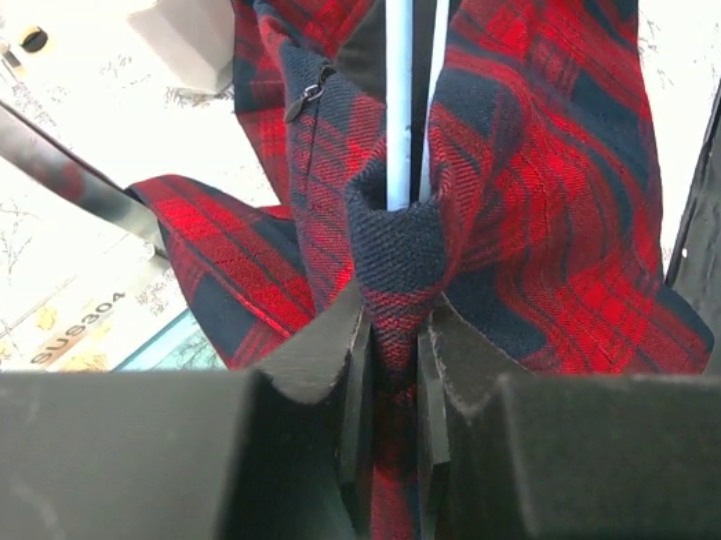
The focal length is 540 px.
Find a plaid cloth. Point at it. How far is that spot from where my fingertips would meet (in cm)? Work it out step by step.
Where the fingertips would meet: at (395, 279), depth ≈ 14.9 cm
Plaid cloth: at (535, 233), depth ≈ 18.1 cm
Ahead = object depth - fingertip depth = 18.1 - 14.9 = 3.2 cm
Right of the fingertips ≈ 4.7 cm
Down from the fingertips ≈ -1.2 cm
Distance = √(ahead² + right² + down²) = √(3.2² + 4.7² + (-1.2)²) = 5.8 cm
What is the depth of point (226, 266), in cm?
24.1
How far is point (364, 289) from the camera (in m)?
0.10
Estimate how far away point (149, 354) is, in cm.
36.3
